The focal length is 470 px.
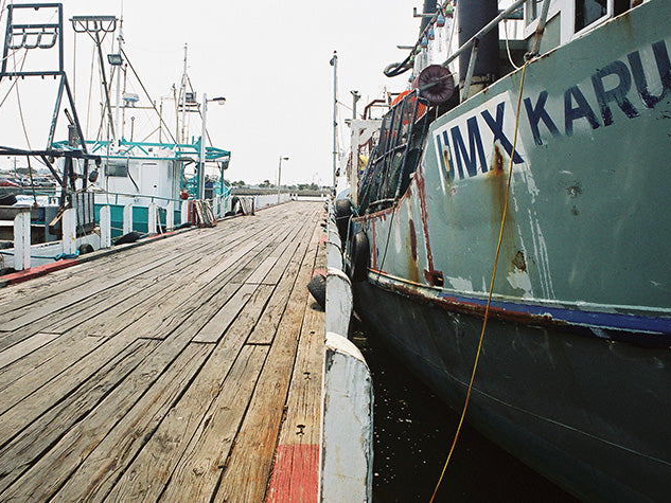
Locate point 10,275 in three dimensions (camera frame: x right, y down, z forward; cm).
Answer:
(-458, 34, 651)

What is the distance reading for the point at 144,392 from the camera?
10.6 feet

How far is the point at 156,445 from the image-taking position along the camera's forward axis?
8.54 feet

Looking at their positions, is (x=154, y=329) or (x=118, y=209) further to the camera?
(x=118, y=209)

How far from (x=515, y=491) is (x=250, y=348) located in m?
2.38

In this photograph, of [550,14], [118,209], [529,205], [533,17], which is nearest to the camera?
[529,205]

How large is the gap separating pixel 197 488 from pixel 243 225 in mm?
15483

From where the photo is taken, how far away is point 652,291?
7.33 ft

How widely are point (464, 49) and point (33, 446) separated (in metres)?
3.78

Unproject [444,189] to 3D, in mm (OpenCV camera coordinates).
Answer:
(821, -472, 3577)

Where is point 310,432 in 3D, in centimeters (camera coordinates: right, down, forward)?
(-15, 107, 278)

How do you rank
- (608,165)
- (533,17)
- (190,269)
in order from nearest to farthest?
(608,165), (533,17), (190,269)

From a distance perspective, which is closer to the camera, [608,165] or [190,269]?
[608,165]

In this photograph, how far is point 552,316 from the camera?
2.68 metres

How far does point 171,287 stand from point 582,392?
5.36 metres

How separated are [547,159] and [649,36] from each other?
2.30 ft

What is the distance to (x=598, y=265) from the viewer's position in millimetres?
2426

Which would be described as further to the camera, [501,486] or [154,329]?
[154,329]

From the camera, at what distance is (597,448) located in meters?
2.65

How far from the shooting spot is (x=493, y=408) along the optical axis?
3.40 m

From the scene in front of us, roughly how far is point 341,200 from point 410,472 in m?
7.07

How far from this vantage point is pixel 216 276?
7383 mm

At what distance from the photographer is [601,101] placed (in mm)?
2351
